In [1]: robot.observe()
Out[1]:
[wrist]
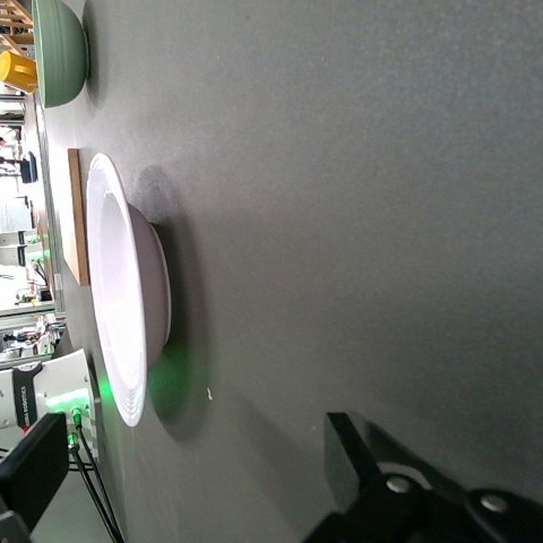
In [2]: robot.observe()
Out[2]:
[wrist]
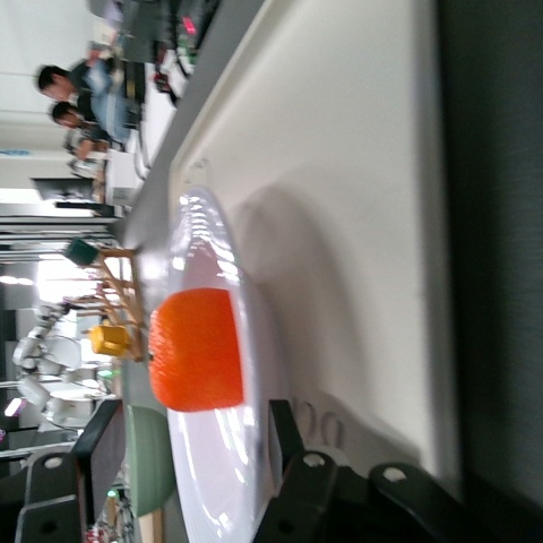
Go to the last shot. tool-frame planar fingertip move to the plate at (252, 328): Right 25 mm, up 38 mm
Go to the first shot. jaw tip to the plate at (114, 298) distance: 275 mm
